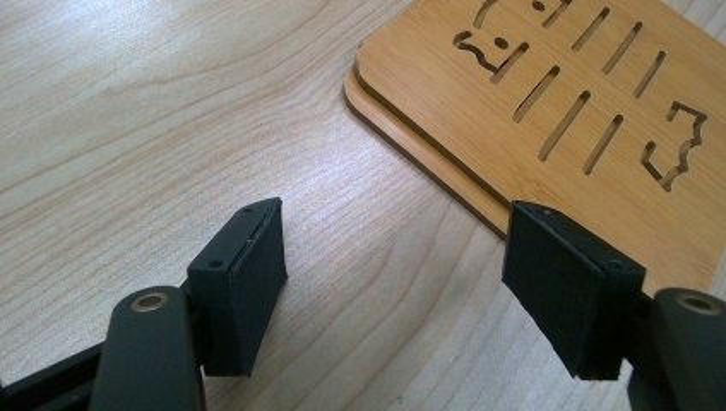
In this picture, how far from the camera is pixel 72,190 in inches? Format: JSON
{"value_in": 4.1}
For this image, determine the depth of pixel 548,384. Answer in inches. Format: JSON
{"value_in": 4.2}
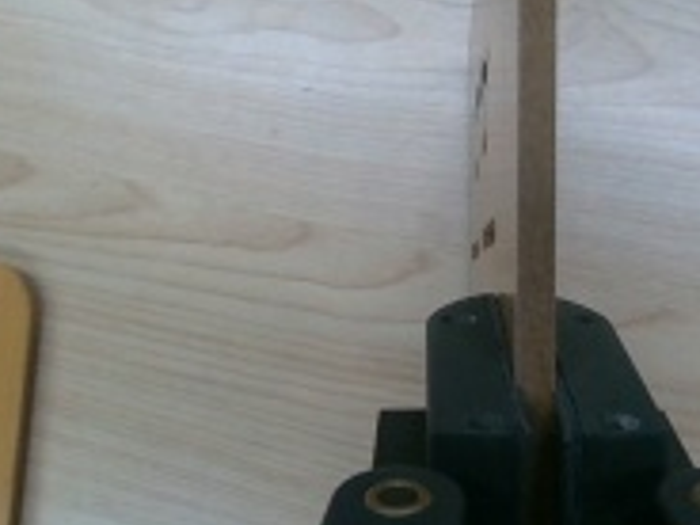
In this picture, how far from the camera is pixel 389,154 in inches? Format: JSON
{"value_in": 8.9}
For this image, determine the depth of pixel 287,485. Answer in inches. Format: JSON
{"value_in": 9.1}
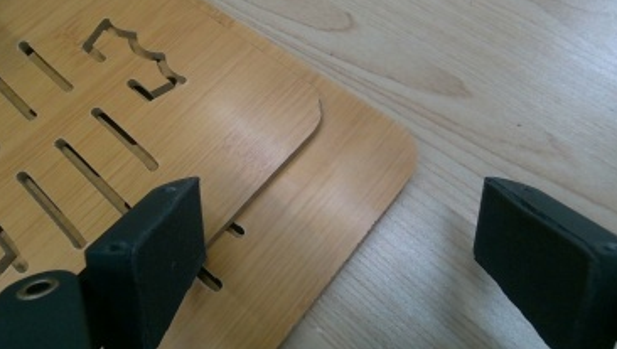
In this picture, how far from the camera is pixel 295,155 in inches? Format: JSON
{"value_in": 4.5}
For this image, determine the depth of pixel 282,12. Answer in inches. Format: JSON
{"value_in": 5.8}
